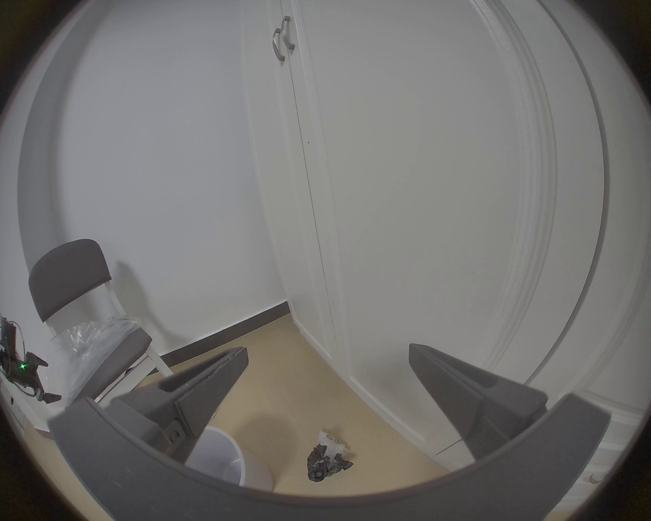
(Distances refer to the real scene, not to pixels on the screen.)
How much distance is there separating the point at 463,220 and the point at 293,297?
2.170ft

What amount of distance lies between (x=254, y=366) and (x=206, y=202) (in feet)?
2.629

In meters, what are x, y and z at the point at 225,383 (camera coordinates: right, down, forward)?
(-0.046, 0.056, 0.064)

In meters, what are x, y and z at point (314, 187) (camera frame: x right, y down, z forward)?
(-0.022, -0.143, 0.323)

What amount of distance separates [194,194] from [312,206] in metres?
0.659

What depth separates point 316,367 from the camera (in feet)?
2.325

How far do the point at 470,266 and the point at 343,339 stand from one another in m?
0.379

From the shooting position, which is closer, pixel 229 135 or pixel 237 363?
pixel 237 363

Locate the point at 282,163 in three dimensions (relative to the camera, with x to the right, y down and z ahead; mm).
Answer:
(-108, -244, 397)

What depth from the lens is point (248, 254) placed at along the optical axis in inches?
33.94

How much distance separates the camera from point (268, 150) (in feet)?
1.435

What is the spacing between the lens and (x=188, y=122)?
0.517m

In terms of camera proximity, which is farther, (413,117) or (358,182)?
(358,182)

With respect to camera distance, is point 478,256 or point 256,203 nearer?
point 478,256

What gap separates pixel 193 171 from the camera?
1.992 ft

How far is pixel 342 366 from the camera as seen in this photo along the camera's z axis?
1.737 ft

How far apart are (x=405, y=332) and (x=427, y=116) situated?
28.3cm

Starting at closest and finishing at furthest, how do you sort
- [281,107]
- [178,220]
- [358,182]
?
1. [358,182]
2. [281,107]
3. [178,220]

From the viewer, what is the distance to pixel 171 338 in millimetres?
701

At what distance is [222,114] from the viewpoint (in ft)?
1.924

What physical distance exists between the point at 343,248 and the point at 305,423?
2.049 ft

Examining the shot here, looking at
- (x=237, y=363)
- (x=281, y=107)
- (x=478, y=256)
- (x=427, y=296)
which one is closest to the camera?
(x=237, y=363)

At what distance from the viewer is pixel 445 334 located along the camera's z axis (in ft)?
0.622
